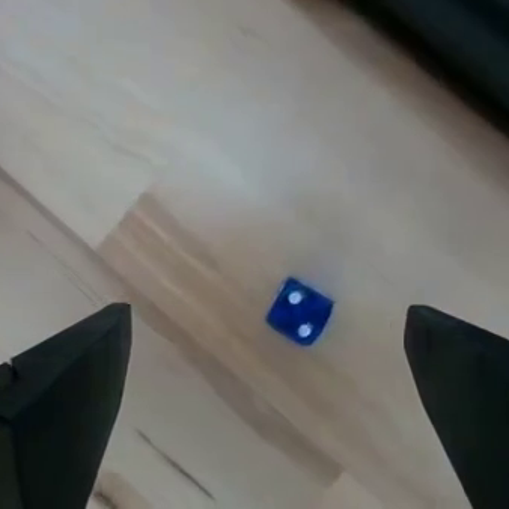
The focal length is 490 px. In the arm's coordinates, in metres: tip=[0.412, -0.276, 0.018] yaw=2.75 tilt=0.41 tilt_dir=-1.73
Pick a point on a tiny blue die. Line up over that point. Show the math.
Tiny blue die: pixel (300, 312)
Where the gripper would land: (270, 315)
Error right in the image ~ 0.007 m
Error up in the image ~ 0.001 m
Image right, in the arm's axes = (cos(yaw), sin(yaw)) = (cos(2.75), sin(2.75)) = (-0.924, 0.382)
Image up, in the arm's axes = (-sin(yaw), cos(yaw)) = (-0.382, -0.924)
Move = error right * image right + error up * image up = 0.007 * (-0.924, 0.382) + 0.001 * (-0.382, -0.924) = (-0.007, 0.002) m
New position = tip + move = (0.412, -0.276) + (-0.007, 0.002) = (0.405, -0.274) m
Length of the move = sqrt((-0.007)**2 + 0.002**2) = 0.007 m
Lined up to begin with (within 0.02 m)? 0.007 < 0.02, so yes
